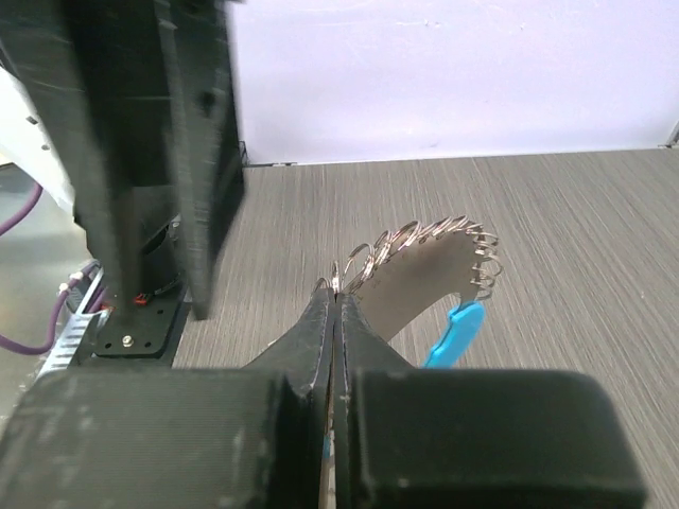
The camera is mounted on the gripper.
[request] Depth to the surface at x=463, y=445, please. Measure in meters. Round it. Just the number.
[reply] 0.03
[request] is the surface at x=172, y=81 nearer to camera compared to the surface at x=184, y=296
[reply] yes
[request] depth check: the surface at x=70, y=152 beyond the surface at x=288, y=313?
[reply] no
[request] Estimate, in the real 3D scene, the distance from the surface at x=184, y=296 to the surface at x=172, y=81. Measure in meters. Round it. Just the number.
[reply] 0.34
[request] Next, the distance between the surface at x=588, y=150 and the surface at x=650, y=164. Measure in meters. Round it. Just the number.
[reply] 0.12
